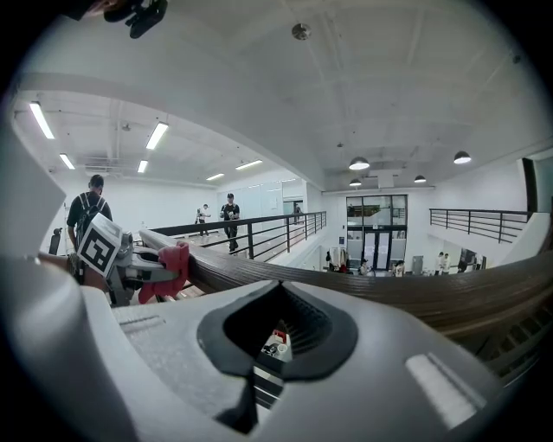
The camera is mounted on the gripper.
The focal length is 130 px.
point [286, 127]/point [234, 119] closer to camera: point [234, 119]
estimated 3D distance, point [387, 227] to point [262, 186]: 6.91 m
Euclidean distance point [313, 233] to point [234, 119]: 4.48 m
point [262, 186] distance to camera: 5.54 m
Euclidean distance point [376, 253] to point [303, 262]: 5.82 m
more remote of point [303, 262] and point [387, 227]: point [387, 227]
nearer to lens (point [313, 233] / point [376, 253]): point [313, 233]
